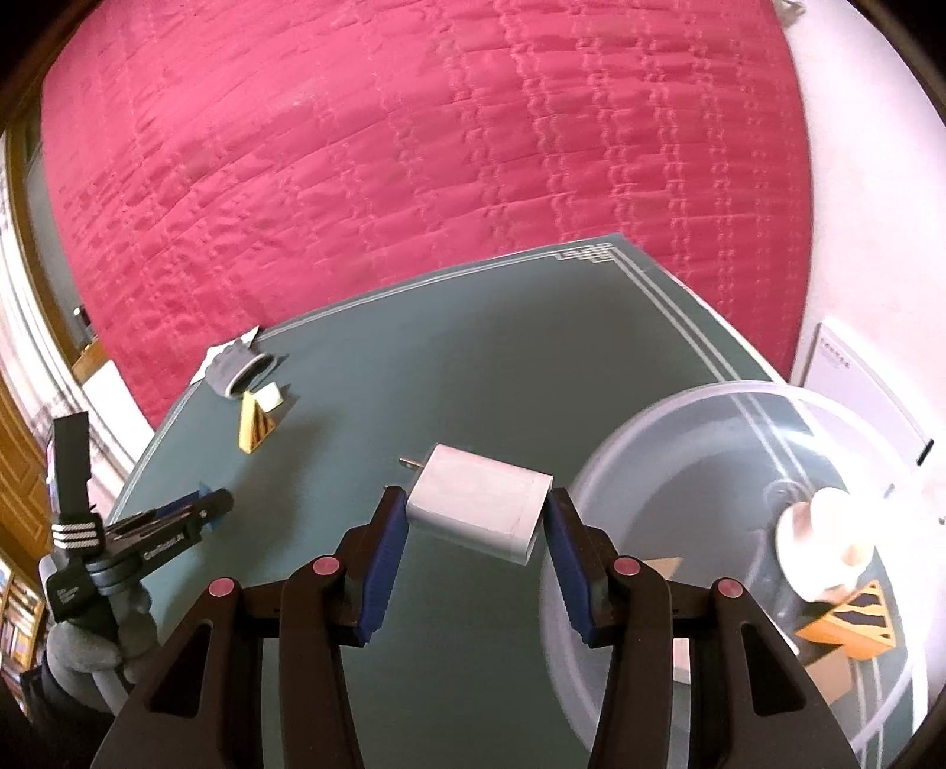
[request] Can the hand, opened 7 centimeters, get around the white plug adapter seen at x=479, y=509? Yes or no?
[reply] yes
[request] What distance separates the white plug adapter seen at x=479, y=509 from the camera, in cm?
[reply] around 11 centimeters
